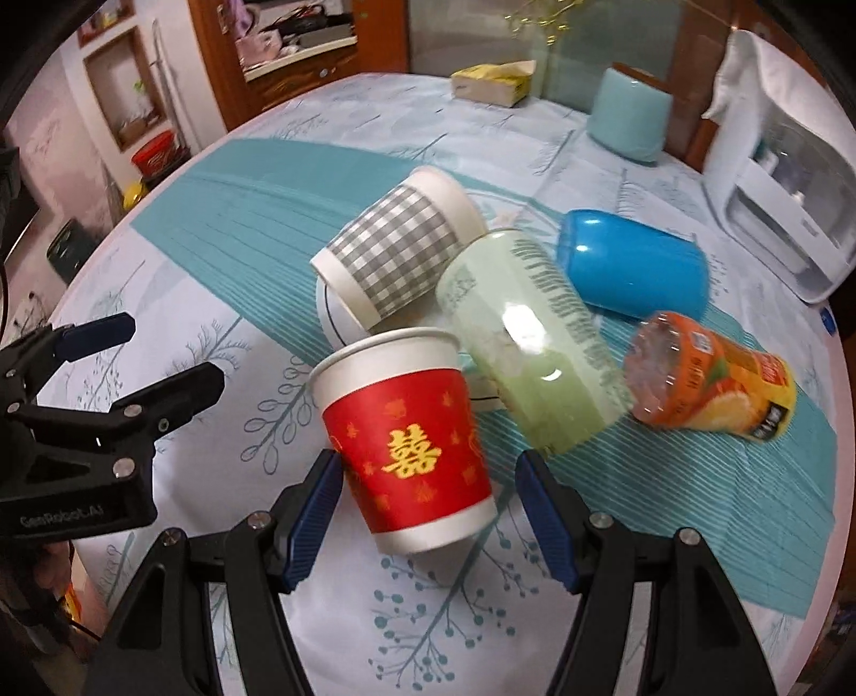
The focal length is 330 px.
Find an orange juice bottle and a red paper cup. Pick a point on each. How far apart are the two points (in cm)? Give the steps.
Orange juice bottle: pixel (690, 378), depth ≈ 12.0 cm
Red paper cup: pixel (390, 397), depth ≈ 11.2 cm
Offset in the image plane ≈ 13.9 cm
Depth offset = 12.0 - 11.2 = 0.8 cm
Distance = sqrt(offset in the image plane^2 + depth offset^2) = sqrt(13.9^2 + 0.8^2) = 13.9 cm
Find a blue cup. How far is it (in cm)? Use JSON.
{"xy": [625, 266], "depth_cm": 16.1}
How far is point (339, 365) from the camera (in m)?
0.117
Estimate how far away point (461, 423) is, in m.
0.119
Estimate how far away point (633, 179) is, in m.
0.294
